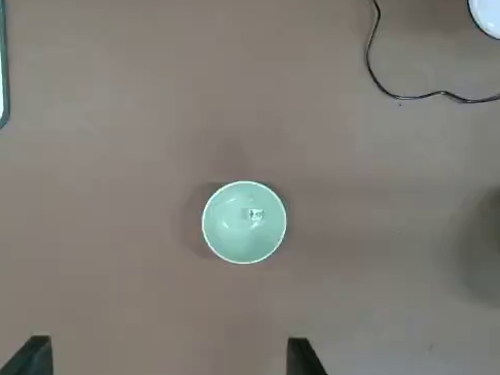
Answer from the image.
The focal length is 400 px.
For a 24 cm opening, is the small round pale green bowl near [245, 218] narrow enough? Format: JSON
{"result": true}
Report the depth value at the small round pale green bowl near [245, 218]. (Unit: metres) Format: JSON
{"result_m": 0.612}
